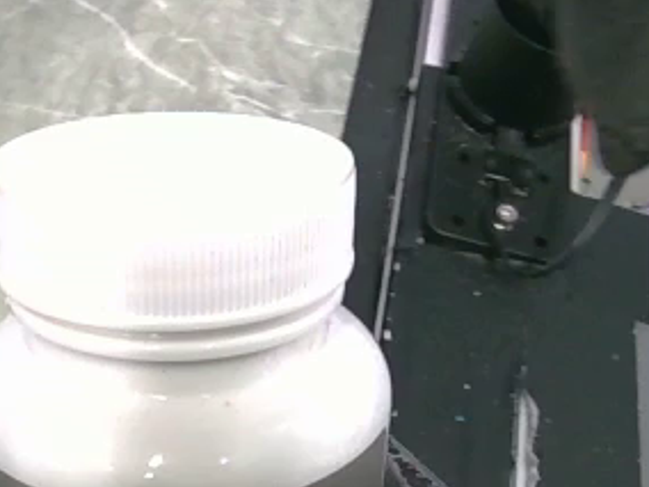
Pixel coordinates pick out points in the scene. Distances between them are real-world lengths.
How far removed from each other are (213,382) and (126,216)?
0.059 ft

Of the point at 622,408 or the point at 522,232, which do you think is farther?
the point at 522,232

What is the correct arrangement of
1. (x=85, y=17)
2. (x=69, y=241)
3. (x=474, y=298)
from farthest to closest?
(x=85, y=17) > (x=474, y=298) > (x=69, y=241)

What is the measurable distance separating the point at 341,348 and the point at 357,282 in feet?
1.04

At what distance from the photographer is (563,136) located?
469mm

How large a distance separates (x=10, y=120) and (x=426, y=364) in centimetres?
22.5

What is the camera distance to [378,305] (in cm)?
40.7

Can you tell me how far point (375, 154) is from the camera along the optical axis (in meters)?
0.46

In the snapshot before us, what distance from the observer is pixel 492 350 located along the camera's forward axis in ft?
1.31

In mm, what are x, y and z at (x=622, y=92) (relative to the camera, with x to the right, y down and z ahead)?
(32, -16, 102)

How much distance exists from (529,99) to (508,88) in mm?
11

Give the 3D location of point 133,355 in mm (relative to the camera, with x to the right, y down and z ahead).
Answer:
(-18, 10, 81)

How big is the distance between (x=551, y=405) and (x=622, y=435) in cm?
3.2

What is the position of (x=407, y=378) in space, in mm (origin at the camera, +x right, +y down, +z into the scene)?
(35, 58, 382)

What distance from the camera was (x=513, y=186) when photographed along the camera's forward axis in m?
0.45

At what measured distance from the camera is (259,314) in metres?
0.08

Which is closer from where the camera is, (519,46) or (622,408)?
(622,408)

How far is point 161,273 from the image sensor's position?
7.9 cm

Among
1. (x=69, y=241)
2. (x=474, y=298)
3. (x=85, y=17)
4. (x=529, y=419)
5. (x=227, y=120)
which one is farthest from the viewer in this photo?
(x=85, y=17)

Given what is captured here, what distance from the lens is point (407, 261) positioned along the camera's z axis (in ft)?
1.37

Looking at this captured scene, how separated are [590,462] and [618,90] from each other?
0.30 metres

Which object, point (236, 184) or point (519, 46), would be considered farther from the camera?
point (519, 46)

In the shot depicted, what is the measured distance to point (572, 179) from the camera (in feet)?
1.51
